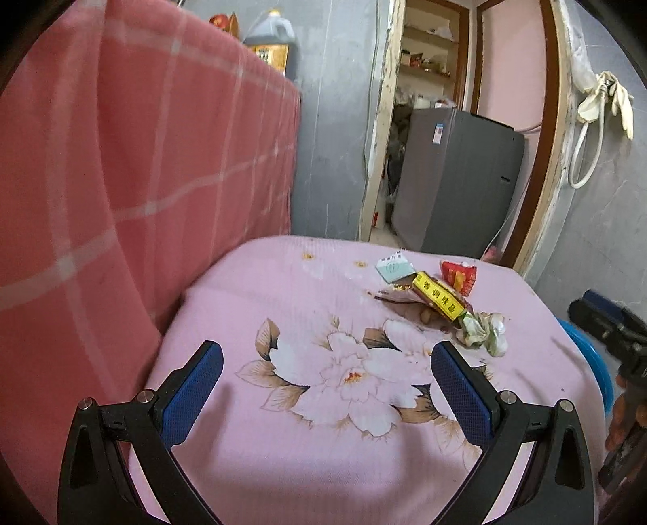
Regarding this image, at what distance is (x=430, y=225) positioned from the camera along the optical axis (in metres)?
1.104

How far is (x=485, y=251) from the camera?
1.155 meters

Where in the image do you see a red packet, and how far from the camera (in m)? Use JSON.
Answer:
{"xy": [459, 275], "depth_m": 0.261}

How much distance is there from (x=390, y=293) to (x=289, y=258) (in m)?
0.112

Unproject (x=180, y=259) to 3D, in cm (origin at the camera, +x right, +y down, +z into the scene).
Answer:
(-12.7, -1.2, 19.2)

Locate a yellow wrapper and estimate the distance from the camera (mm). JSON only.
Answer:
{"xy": [439, 299], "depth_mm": 202}

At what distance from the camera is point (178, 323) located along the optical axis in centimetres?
17.8

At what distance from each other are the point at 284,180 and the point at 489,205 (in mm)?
1069

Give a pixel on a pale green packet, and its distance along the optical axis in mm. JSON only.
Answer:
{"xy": [394, 269], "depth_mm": 276}

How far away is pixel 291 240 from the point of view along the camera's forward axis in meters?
0.308

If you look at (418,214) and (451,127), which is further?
(418,214)

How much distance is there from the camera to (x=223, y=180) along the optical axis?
228 millimetres

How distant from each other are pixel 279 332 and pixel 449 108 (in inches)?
44.94

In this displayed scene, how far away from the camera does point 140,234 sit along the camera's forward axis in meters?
0.125

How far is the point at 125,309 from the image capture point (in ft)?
0.366

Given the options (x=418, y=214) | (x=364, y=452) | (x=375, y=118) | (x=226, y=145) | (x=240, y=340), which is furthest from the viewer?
(x=418, y=214)

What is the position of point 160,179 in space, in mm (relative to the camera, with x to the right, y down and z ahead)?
(-107, -61, 127)

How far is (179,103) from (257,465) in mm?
219

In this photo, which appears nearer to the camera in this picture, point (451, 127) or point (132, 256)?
point (132, 256)
